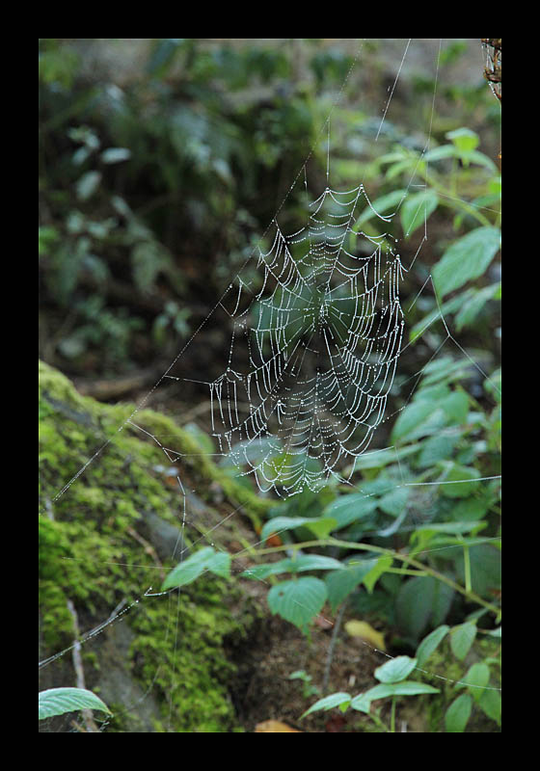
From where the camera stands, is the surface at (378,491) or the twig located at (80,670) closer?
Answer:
the twig located at (80,670)
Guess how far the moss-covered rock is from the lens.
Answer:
1.034 meters
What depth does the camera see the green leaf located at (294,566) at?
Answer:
0.963 meters
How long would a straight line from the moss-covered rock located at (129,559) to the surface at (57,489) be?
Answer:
0.103 meters
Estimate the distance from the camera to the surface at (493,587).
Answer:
1.067 meters
